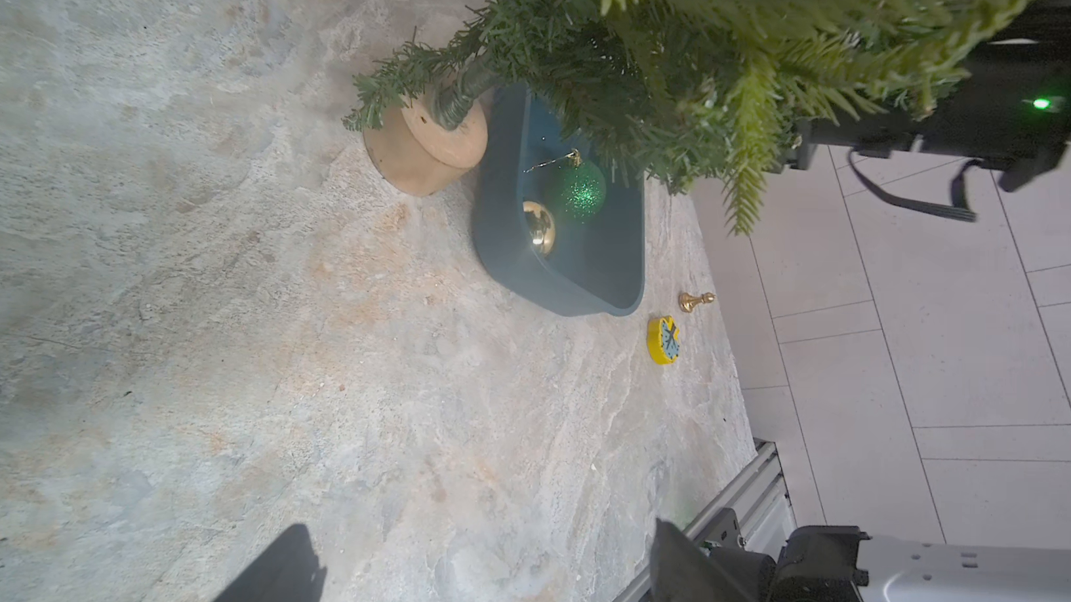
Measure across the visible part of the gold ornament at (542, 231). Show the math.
Physical size ≈ 3.9 cm
Edges: (535, 201), (548, 253)
Size in pixels = √((548 - 535)² + (253 - 201)²) = 54 px
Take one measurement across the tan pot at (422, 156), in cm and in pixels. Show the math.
Physical size ≈ 8.3 cm
Edges: (374, 164), (485, 122)
Size in pixels = √((485 - 374)² + (164 - 122)²) = 119 px
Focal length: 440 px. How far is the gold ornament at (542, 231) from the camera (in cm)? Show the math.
Depth = focal length · physical size / size in pixels = 440 · 3.9 / 54 = 31.8 cm
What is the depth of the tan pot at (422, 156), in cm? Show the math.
Depth = focal length · physical size / size in pixels = 440 · 8.3 / 119 = 30.7 cm
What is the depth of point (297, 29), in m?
0.293
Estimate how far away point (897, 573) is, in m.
0.340
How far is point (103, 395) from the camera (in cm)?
19.1
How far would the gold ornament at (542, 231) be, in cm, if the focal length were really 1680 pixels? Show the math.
Depth = focal length · physical size / size in pixels = 1680 · 3.9 / 54 = 121.3 cm
